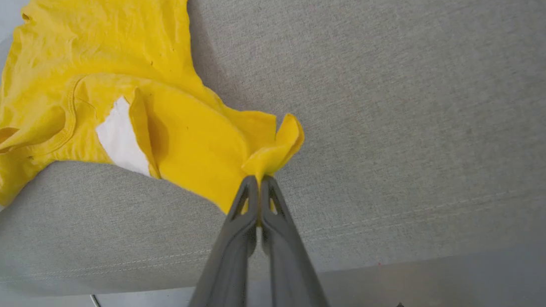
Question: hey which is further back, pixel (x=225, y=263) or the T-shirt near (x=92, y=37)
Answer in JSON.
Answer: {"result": "T-shirt near (x=92, y=37)"}

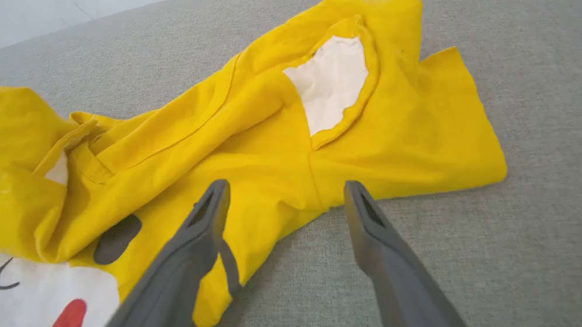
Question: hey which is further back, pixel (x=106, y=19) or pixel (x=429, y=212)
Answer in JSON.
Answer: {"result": "pixel (x=106, y=19)"}

